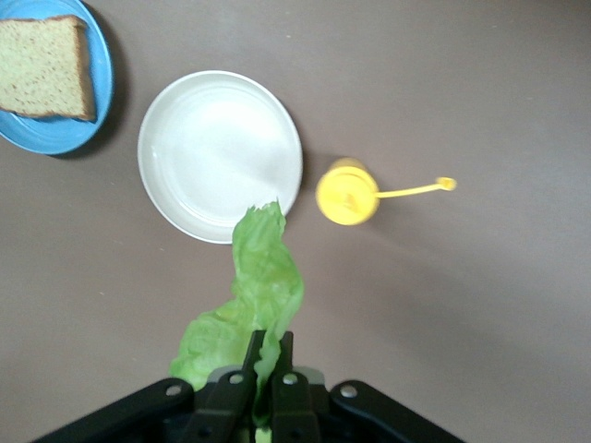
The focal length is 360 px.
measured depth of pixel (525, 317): 42.5 cm.
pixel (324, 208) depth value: 28.7 cm.
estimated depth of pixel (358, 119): 40.4 cm.
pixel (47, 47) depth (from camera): 42.0 cm.
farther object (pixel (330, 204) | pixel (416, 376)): Pixel (416, 376).
